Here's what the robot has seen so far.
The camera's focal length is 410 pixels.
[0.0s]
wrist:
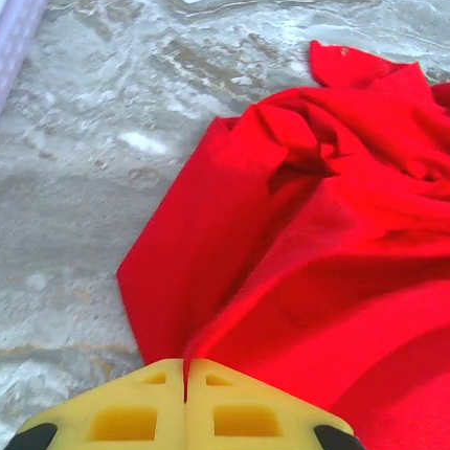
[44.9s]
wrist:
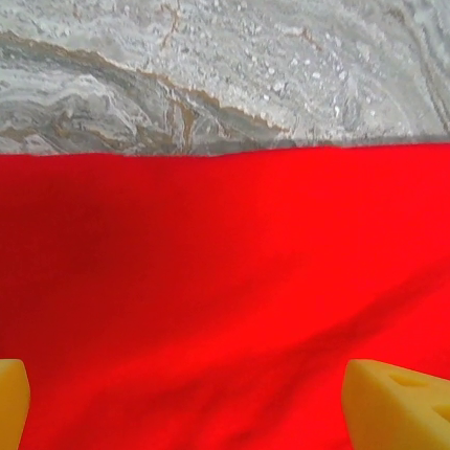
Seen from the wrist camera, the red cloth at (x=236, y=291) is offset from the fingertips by 21 mm right.
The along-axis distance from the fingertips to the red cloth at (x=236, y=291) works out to 70 mm.
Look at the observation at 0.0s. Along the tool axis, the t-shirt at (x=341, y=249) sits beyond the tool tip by 123 mm.
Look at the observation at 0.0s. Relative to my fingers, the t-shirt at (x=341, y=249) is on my right.
